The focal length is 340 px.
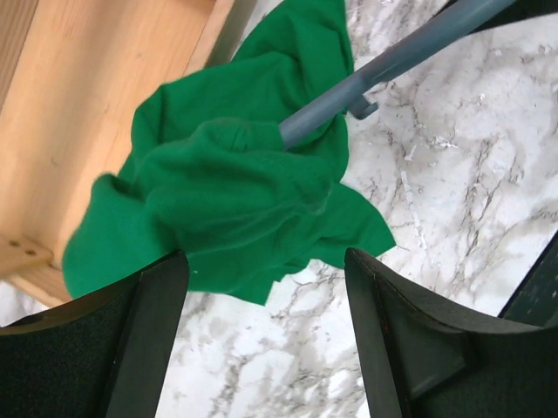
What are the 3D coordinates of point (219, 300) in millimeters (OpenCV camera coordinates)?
(-76, 104, 413)

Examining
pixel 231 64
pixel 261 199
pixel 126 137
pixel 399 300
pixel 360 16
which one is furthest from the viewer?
pixel 126 137

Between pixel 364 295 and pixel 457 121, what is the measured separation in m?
0.31

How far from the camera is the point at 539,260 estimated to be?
36.7cm

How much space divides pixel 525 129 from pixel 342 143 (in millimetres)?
190

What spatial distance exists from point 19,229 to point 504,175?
1.871ft

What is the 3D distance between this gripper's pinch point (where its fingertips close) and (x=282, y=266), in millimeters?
231

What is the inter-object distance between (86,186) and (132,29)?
18.7cm

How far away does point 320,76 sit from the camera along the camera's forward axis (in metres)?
0.32

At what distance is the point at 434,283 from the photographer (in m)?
0.38

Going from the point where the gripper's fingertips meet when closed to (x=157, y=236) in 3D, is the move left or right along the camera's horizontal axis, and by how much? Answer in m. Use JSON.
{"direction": "left", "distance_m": 0.045}

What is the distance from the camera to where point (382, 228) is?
37.3 cm

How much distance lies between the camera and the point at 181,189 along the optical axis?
0.14 metres

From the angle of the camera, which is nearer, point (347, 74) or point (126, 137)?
point (347, 74)

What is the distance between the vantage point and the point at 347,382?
0.41 metres

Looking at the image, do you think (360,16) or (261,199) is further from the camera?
(360,16)

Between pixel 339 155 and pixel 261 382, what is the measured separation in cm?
29.3

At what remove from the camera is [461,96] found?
352mm

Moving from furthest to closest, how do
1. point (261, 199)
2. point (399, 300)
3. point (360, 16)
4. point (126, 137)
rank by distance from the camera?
point (126, 137) → point (360, 16) → point (261, 199) → point (399, 300)

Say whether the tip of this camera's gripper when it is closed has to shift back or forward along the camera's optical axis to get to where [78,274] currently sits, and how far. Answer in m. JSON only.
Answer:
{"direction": "forward", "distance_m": 0.019}

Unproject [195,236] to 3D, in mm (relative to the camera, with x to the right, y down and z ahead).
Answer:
(-38, 10, 148)

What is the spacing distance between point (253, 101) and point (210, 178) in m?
0.23

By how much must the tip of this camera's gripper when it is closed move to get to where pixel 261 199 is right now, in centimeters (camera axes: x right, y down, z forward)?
(-0.1, -2.4, -1.1)

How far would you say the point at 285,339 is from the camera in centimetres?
41.1

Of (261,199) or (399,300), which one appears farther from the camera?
(261,199)

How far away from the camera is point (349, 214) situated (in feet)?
1.18

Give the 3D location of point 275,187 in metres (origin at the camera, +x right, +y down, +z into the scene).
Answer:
(-0.003, -0.010, 0.137)
